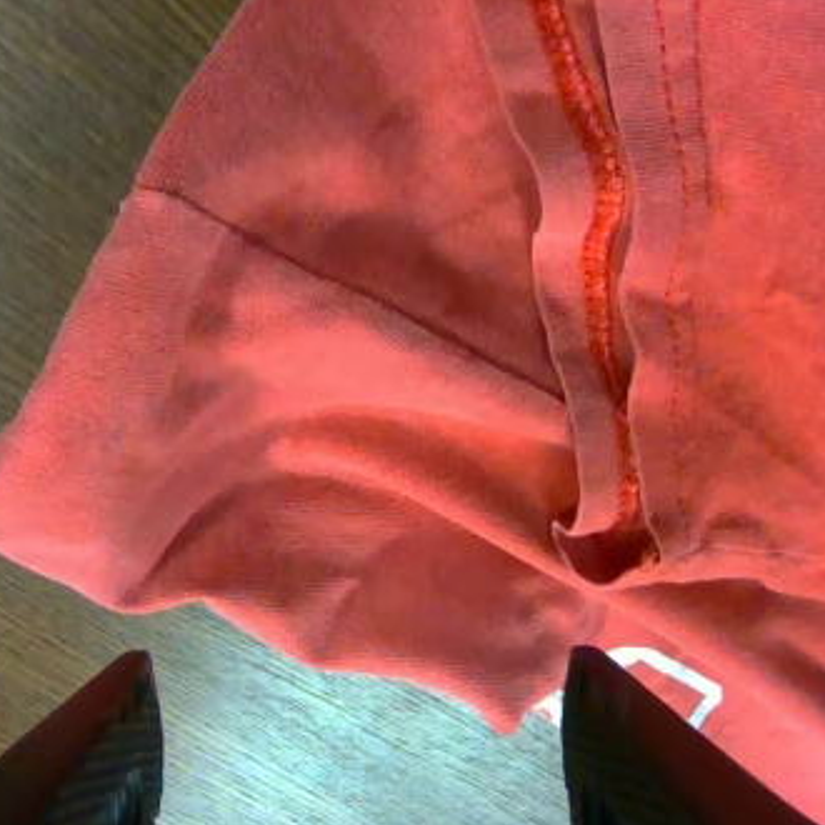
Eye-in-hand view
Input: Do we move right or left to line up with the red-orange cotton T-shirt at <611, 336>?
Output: For the red-orange cotton T-shirt at <611, 336>, it's right.
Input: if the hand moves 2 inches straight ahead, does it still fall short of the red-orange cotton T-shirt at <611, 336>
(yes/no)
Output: yes
